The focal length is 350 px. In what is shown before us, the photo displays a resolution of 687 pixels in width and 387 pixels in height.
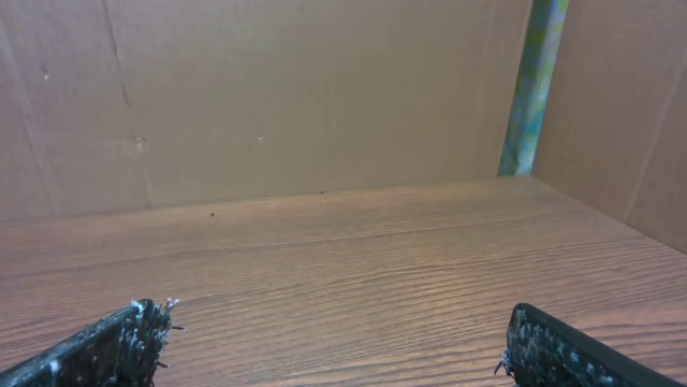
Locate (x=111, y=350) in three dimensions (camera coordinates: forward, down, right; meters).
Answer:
(0.072, 0.033, -0.048)

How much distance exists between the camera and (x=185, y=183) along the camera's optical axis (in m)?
0.60

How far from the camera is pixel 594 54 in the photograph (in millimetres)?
570

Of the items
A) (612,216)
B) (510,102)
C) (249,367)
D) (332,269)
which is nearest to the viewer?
(249,367)

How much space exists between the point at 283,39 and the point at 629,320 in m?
0.56

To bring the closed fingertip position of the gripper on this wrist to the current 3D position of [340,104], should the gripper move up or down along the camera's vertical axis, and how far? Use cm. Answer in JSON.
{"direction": "up", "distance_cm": 18.4}

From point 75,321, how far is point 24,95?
14.21 inches

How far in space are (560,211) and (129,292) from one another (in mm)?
643

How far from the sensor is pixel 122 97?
52.8cm

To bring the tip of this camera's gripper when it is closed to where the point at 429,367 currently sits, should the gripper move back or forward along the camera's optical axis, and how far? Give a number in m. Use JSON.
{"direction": "forward", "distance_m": 0.210}

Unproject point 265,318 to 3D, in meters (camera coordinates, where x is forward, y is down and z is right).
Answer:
(0.361, 0.132, -0.078)

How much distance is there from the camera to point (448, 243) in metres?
0.49

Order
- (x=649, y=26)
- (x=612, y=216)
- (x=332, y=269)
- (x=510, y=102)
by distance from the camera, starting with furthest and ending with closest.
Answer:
(x=510, y=102) → (x=612, y=216) → (x=649, y=26) → (x=332, y=269)

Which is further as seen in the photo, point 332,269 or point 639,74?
point 639,74

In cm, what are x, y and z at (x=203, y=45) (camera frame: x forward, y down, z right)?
(52.4, -22.1, -20.7)

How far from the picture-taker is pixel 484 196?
2.084 ft

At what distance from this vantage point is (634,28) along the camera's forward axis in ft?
1.66

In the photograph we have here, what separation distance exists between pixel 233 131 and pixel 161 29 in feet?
0.58

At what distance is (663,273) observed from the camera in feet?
1.38

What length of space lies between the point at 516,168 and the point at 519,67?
21.1 cm

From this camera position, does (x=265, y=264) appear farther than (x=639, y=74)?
No

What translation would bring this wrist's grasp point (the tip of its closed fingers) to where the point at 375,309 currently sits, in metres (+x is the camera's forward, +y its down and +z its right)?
(0.276, 0.090, 0.037)

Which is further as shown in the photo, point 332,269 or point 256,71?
point 256,71

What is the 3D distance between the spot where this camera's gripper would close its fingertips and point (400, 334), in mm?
273

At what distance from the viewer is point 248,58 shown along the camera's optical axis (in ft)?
1.78

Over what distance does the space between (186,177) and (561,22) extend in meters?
0.72

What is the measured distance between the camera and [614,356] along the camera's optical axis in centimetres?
6.5
